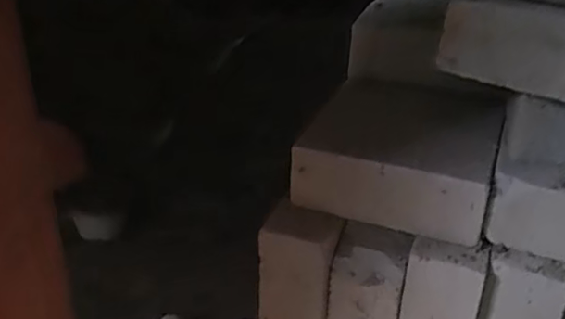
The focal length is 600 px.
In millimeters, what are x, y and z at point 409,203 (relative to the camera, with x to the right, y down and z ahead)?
(123, 43, 586)

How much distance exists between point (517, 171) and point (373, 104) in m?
0.203

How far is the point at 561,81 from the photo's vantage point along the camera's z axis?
0.517 meters

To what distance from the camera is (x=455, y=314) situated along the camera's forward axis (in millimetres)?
584

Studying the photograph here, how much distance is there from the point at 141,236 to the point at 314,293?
4.768 ft

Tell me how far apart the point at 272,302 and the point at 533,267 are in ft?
0.870

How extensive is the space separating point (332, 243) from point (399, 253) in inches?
2.66

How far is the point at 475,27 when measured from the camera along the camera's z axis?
1.761 ft

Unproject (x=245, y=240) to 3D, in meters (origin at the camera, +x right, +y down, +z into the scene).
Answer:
(-0.119, 0.263, 1.964)

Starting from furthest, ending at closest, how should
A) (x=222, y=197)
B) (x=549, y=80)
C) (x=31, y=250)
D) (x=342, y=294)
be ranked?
1. (x=222, y=197)
2. (x=342, y=294)
3. (x=549, y=80)
4. (x=31, y=250)

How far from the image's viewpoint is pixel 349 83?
74.3 centimetres

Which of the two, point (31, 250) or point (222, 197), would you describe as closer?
point (31, 250)

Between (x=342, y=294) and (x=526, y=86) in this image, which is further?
(x=342, y=294)

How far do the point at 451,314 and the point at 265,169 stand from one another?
4.459 feet

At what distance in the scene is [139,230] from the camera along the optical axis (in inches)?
78.35

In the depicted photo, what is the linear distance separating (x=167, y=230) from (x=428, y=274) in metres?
1.508

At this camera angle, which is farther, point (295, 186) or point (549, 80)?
point (295, 186)

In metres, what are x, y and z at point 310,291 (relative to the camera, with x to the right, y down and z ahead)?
(0.030, 0.138, 0.631)

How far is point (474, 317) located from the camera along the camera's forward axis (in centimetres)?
58.6

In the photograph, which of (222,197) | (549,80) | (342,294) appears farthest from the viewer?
(222,197)

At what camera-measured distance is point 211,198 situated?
1981mm

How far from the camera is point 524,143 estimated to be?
578 millimetres

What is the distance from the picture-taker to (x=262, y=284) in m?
0.641
